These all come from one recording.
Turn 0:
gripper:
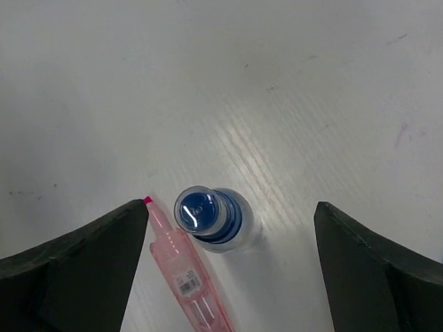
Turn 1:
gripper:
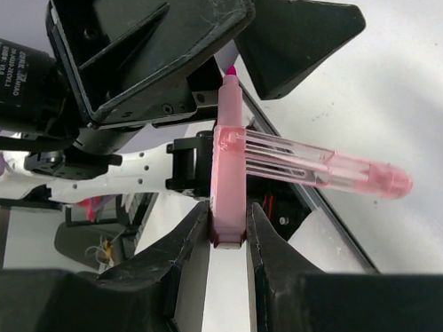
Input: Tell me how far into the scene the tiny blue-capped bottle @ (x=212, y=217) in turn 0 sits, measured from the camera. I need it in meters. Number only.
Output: 0.124
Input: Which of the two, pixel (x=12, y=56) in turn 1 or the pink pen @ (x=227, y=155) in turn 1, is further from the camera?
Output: pixel (x=12, y=56) in turn 1
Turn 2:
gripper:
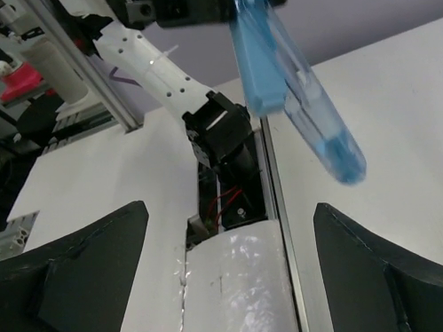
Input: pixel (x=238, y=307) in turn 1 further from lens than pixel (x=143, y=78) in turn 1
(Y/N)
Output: N.
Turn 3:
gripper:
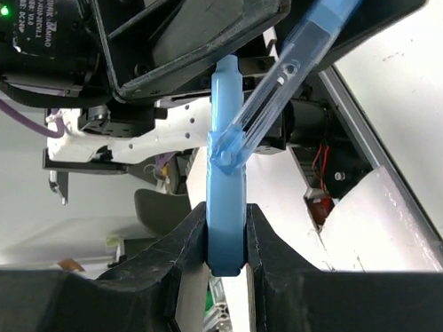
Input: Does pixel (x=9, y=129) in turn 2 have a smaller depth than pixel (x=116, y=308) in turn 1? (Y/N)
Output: N.
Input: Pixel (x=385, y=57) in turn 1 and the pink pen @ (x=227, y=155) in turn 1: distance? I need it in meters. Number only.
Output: 0.316
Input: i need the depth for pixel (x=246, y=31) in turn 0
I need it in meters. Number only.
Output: 0.278
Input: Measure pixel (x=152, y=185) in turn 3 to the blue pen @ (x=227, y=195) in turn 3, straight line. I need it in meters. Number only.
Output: 2.996
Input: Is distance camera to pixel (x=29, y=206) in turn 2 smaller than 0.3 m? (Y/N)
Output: N.
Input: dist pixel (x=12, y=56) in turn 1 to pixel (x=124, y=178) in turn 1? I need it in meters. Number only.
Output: 0.262
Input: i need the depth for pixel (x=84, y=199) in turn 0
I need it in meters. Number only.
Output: 0.268
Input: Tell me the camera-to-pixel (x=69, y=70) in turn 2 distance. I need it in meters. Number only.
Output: 1.030
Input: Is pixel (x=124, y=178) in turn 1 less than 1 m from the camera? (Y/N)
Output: Y.
